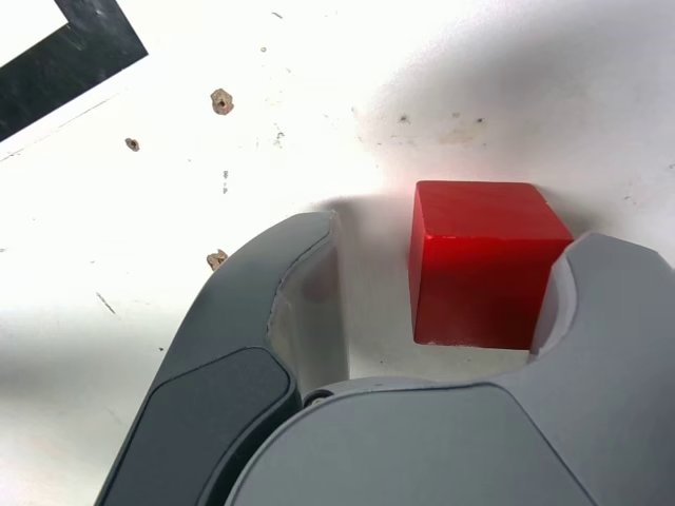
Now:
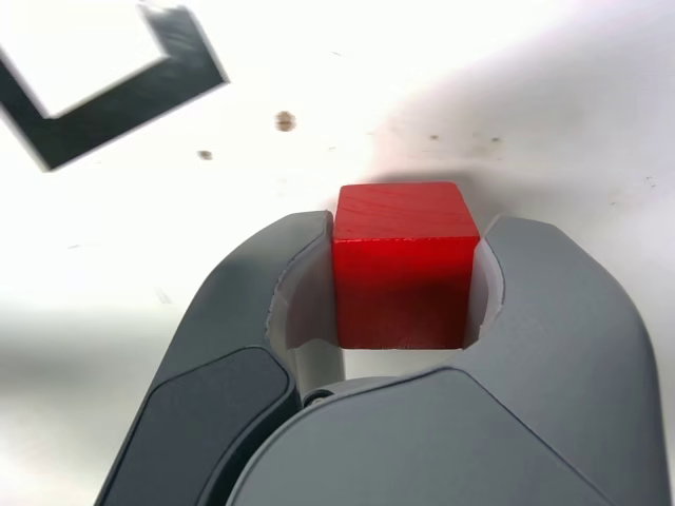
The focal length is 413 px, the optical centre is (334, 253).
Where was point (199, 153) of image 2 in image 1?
[127, 143]
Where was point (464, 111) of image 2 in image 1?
[440, 85]
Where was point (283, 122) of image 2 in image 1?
[218, 103]
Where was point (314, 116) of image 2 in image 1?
[257, 95]
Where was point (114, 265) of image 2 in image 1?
[48, 272]
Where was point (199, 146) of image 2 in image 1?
[124, 133]
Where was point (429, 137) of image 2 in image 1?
[399, 118]
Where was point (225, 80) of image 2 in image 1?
[147, 52]
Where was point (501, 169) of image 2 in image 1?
[488, 156]
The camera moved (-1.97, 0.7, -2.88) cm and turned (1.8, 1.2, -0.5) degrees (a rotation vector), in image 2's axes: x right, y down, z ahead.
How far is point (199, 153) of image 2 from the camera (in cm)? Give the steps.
Match in image 1: (127, 143)
Lens distortion: small
With the camera's turn undone = (127, 143) rotated by (-1.8, -1.2, 0.5) degrees = (119, 154)
Disparity in x = 119 − 199 = -80 px
Pixels from centre = 119 − 334 = -215 px
Depth = (focal length × move right − pixels from centre × move ahead) / disparity = (413 × (-1.97) − (-215) × (-2.88)) / (-80) = (-813.61 − 619.2) / (-80) = -1432.81 / (-80) = 17.9 cm
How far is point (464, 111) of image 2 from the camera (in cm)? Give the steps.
Match in image 1: (440, 85)
Lens distortion: small
With the camera's turn undone = (440, 85) rotated by (-1.8, -1.2, 0.5) degrees = (431, 102)
Disparity in x = 431 − 464 = -33 px
Pixels from centre = 431 − 334 = 97 px
Depth = (focal length × move right − pixels from centre × move ahead) / disparity = (413 × (-1.97) − 97 × (-2.88)) / (-33) = (-813.61 − (-279.36)) / (-33) = -534.25 / (-33) = 16.2 cm
